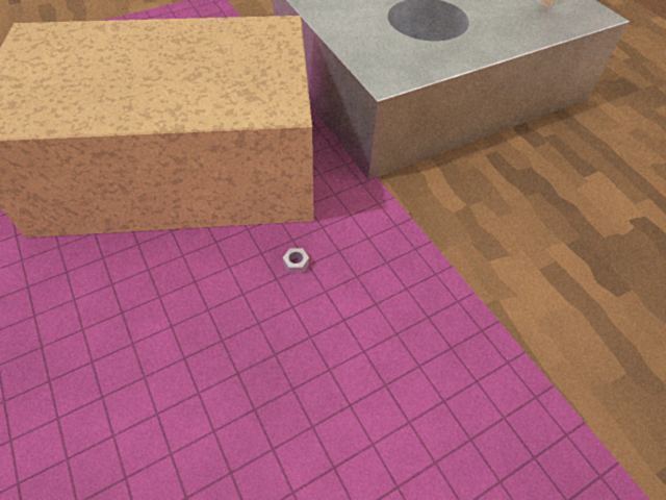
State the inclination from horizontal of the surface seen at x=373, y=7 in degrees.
~0 degrees
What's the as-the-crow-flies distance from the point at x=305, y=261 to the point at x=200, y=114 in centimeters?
~9.5 centimetres
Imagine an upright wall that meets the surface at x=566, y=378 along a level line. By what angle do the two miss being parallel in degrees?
~90 degrees
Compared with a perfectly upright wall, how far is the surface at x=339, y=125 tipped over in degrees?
~0 degrees
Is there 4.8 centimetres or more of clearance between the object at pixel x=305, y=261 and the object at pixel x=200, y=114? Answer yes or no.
no
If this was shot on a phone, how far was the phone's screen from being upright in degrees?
~54 degrees
